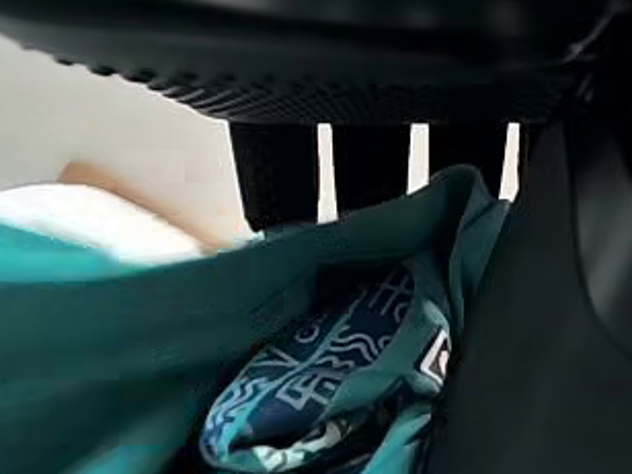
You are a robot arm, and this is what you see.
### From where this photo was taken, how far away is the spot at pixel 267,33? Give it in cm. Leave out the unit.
6

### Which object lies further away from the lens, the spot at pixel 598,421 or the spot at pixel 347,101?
spot at pixel 347,101

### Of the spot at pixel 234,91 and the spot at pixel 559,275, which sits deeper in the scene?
spot at pixel 234,91

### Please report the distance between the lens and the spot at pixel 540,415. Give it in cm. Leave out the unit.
6

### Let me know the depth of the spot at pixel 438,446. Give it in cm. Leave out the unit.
8

